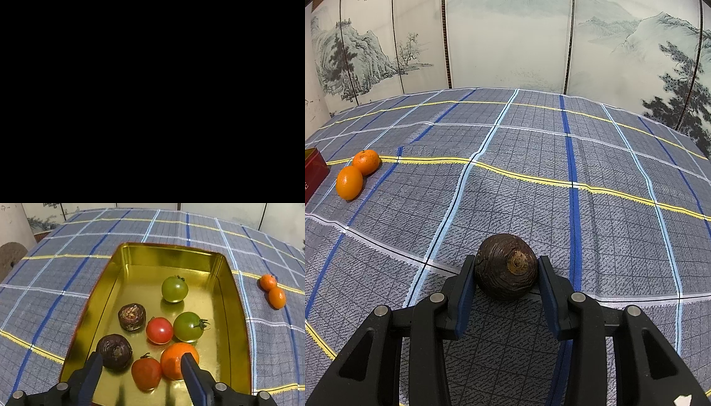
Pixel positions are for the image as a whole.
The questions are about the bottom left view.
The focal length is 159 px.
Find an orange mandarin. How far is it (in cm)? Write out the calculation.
Pixel: (175, 361)
Edges: (164, 375), (191, 344)
Apparent size = sqrt((191 - 164)^2 + (375 - 344)^2) = 41 px
True size ≈ 4.1 cm
Depth = focal length * true size / apparent size = 159 * 4.1 / 41 = 15.9 cm
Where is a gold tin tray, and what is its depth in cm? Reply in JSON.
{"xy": [231, 298], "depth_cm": 18.9}
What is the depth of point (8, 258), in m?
1.03
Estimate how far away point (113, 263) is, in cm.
22.6
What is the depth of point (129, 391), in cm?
16.0
